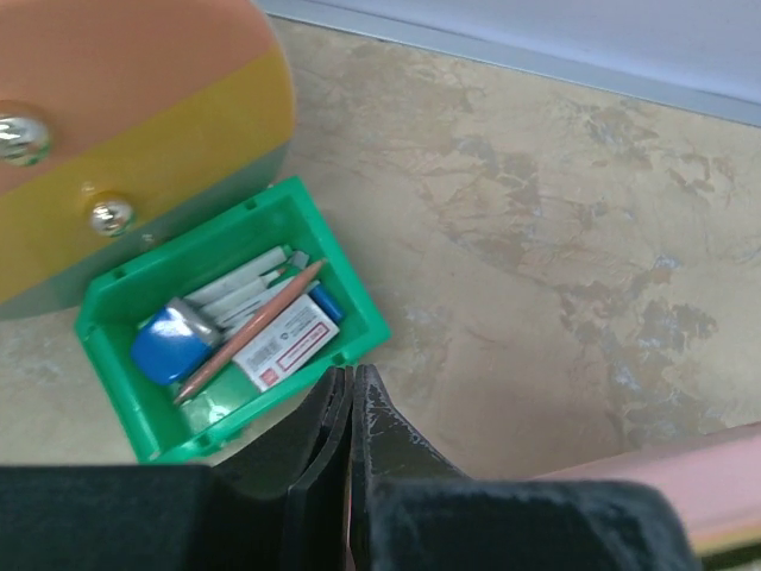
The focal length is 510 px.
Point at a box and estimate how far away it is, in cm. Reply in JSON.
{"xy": [153, 433], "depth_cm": 32.0}
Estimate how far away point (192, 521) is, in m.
0.03
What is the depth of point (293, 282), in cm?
36.4
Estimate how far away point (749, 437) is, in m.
0.14
